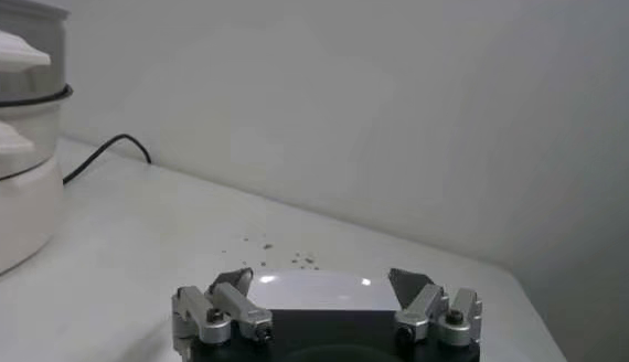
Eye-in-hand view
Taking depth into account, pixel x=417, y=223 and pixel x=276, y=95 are 11.7 in apart.
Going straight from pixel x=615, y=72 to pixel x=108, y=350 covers 24.5 in.
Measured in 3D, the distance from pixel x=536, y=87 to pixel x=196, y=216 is 19.1 in.
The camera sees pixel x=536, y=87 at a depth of 19.3 in.
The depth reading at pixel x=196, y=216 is 19.3 in.
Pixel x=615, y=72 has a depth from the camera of 18.4 in.
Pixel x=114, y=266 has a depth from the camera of 13.8 in.
